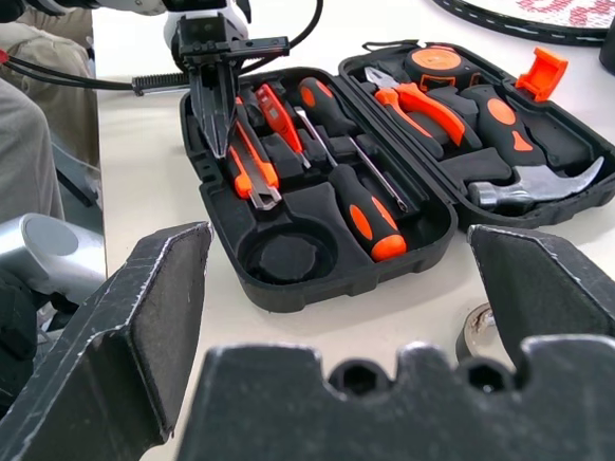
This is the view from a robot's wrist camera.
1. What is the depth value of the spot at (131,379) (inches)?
Approximately 2.5 inches.
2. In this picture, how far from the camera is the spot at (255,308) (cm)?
The spot at (255,308) sits about 24.8 centimetres away.
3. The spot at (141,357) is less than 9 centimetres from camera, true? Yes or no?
Yes.
